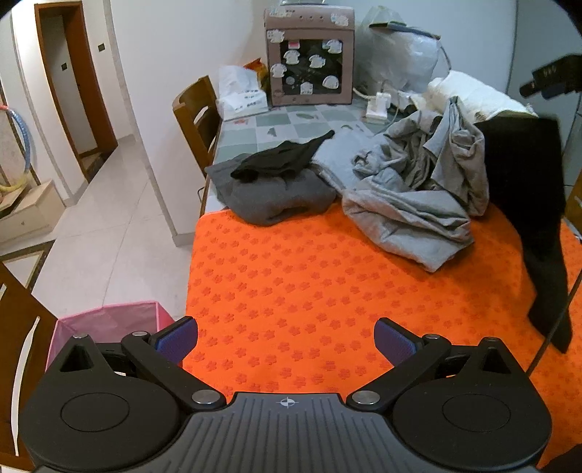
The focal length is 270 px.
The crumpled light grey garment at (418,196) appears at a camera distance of 32.4 cm.
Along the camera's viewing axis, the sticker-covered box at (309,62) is 68.1 cm out.
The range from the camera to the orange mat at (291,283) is 32.4 cm.
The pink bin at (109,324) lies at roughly 45.4 cm from the camera.
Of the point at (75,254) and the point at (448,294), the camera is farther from the point at (75,254).
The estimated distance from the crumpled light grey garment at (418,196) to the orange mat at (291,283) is 20.4 cm.
